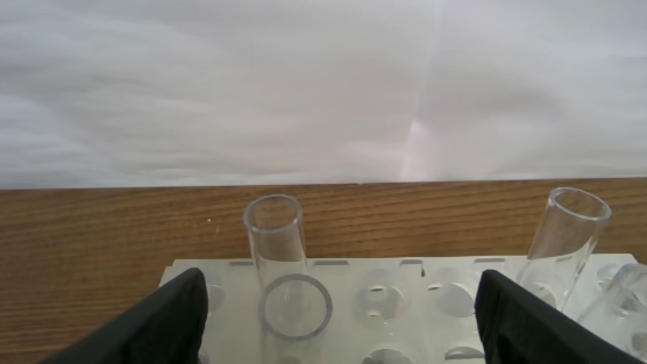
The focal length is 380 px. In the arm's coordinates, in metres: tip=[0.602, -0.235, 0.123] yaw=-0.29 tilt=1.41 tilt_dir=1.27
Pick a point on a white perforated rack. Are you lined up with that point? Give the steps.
White perforated rack: pixel (417, 295)
Where the gripper would land, going straight down: below the picture
Gap right in the picture ~ 0.028 m
Gap up in the picture ~ 0.023 m
Picture right, in the arm's axes = (cos(yaw), sin(yaw)) = (cos(-0.29), sin(-0.29)) = (0.958, -0.286)
Picture up, in the arm's axes = (-sin(yaw), cos(yaw)) = (0.286, 0.958)
Move = gap right * picture right + gap up * picture up = 0.028 * (0.958, -0.286) + 0.023 * (0.286, 0.958) = (0.033, 0.014) m
New position = tip + move = (0.602, -0.235) + (0.033, 0.014) = (0.635, -0.221) m
Length of the move = sqrt(0.033**2 + 0.014**2) = 0.036 m
Lined up (within 0.02 m)? 0.036 >= 0.02, so no
